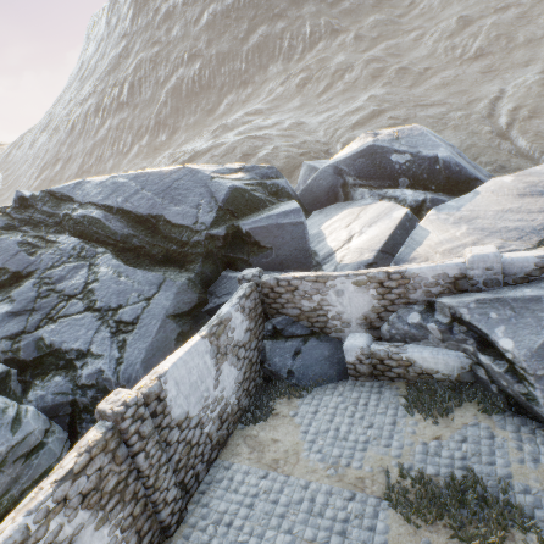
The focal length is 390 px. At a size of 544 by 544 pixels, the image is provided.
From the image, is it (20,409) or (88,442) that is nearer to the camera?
(88,442)

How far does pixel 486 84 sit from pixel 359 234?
36.8 m

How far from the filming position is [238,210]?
15.7 meters

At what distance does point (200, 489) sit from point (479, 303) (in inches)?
312

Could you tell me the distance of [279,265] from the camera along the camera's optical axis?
14.5 metres

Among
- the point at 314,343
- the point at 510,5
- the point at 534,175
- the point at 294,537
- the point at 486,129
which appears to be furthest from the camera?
the point at 510,5

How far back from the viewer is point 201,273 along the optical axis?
45.6ft

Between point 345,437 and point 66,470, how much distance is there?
6.22 metres

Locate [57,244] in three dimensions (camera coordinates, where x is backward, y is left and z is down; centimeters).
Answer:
(-1395, 801, -104)

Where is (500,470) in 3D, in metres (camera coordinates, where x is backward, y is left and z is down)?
(-8.20, -4.47, 3.89)

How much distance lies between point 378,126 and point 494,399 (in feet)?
111

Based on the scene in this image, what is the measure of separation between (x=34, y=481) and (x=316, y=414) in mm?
7402

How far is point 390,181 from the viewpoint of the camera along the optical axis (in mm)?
18713

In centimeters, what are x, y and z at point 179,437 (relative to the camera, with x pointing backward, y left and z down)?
(-871, 209, 367)

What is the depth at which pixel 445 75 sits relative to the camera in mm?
46665

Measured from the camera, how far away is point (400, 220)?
1434 cm

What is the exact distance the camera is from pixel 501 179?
15.6m

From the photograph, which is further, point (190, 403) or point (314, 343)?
point (314, 343)

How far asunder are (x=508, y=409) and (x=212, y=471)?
7063 millimetres

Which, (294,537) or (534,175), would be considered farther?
(534,175)

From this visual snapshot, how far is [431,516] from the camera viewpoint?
293 inches

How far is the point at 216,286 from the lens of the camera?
1413 cm

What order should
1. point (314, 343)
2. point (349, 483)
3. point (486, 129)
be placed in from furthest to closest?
point (486, 129) → point (314, 343) → point (349, 483)
